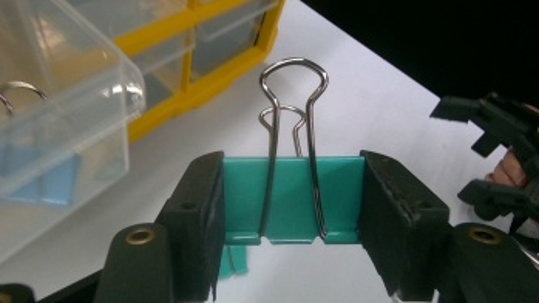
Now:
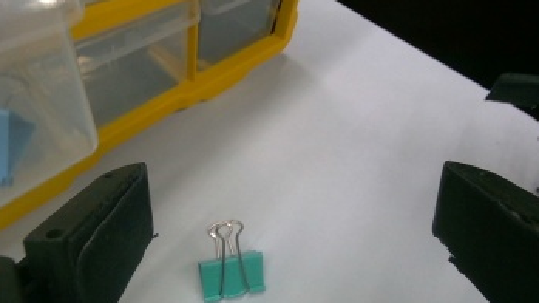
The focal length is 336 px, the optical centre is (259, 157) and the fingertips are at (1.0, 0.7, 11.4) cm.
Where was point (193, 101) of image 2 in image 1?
[185, 109]
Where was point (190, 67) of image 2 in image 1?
[184, 80]
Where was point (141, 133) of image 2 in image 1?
[140, 139]
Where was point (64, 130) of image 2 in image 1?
[107, 163]
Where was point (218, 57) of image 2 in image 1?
[208, 69]
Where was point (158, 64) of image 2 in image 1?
[157, 79]
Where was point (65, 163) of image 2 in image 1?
[106, 183]
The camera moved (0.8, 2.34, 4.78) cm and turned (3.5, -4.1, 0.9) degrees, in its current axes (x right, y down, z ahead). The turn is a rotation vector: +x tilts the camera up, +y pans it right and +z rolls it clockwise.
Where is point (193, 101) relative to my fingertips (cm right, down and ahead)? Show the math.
Match in image 1: (185, 109)
Lens distortion: small
Corrected for the turn = (185, 109) rotated by (-3.5, 4.1, -0.9) degrees = (210, 131)
Disparity in y = 131 - 101 = 30 px
Pixels from centre = 131 - 157 = -26 px
Depth = (focal length * move down - pixels from centre * move ahead) / disparity = (336 * 2.34 - (-26) * 4.78) / 30 = (786.24 - (-124.28)) / 30 = 910.52 / 30 = 30.4 cm
Right of the camera = (x - centre x) * depth / focal length = (193 - 259) * 30.4 / 336 = -6.0 cm
Down from the camera = (y - centre y) * depth / focal length = (101 - 157) * 30.4 / 336 = -5.1 cm
From the fingertips = (right, down, depth) - fingertips = (-6.0, -5.1, 30.4) - (1.0, 0.7, 11.4) = (-7.0, -5.8, 19.0) cm
If I closed now, would that point be between the fingertips? no
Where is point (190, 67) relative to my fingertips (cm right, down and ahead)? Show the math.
Match in image 1: (184, 80)
Lens distortion: small
Corrected for the turn = (184, 80) rotated by (-3.5, 4.1, -0.9) degrees = (209, 103)
Disparity in y = 103 - 67 = 36 px
Pixels from centre = 103 - 157 = -54 px
Depth = (focal length * move down - pixels from centre * move ahead) / disparity = (336 * 2.34 - (-54) * 4.78) / 36 = (786.24 - (-258.12)) / 36 = 1044.36 / 36 = 29.0 cm
Right of the camera = (x - centre x) * depth / focal length = (190 - 259) * 29.0 / 336 = -6.0 cm
Down from the camera = (y - centre y) * depth / focal length = (67 - 157) * 29.0 / 336 = -7.8 cm
From the fingertips = (right, down, depth) - fingertips = (-6.0, -7.8, 29.0) - (1.0, 0.7, 11.4) = (-7.0, -8.5, 17.6) cm
If I closed now, would that point be between the fingertips? no
